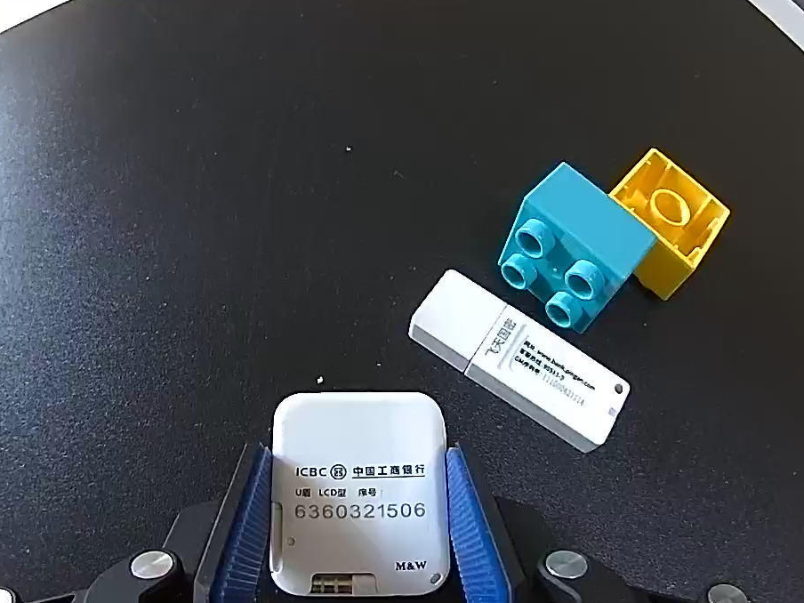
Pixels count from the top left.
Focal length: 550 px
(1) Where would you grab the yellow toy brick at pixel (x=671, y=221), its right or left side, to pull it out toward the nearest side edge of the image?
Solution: Right
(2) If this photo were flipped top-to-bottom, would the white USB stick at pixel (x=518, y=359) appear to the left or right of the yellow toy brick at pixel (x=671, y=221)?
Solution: Left
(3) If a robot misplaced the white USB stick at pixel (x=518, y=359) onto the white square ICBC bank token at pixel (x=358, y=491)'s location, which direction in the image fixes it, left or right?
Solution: Right
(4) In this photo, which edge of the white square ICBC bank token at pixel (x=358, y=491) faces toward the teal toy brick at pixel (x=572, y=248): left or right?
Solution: Right
